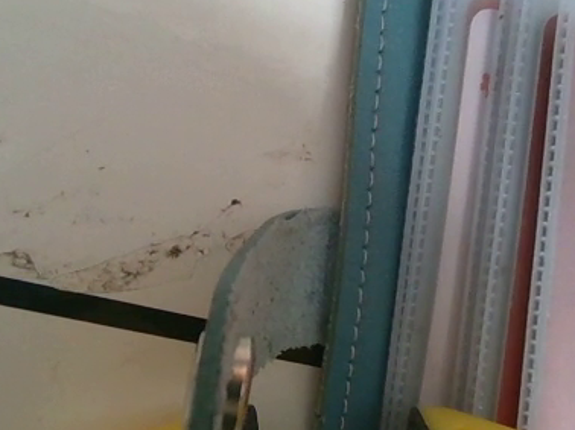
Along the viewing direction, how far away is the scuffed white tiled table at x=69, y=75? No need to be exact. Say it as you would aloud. eight centimetres
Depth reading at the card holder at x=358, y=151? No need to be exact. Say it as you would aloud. nine centimetres
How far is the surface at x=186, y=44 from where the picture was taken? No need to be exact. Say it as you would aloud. nine centimetres
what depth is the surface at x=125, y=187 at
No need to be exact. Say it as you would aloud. nine centimetres
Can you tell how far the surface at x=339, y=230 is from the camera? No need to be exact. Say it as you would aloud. nine centimetres
